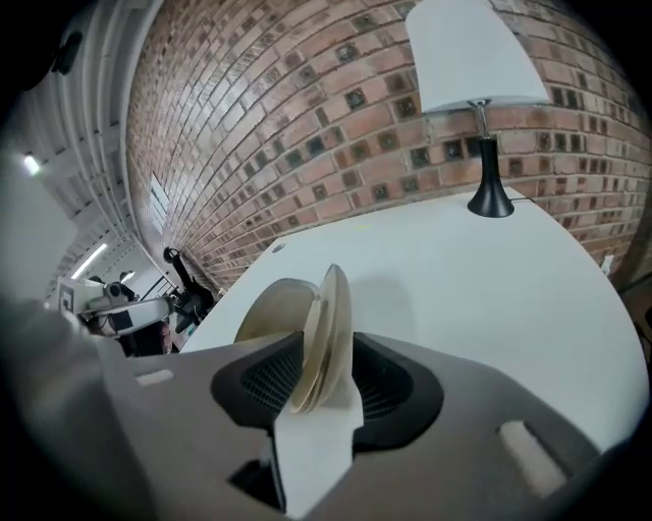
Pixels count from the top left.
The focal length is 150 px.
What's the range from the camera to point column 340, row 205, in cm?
44.8 cm
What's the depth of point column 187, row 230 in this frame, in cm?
97.1 cm
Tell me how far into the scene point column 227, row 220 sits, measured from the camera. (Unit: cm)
69.8 cm
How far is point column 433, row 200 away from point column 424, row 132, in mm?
164 mm
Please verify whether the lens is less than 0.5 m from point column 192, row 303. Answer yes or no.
No
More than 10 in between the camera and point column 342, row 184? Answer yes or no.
Yes
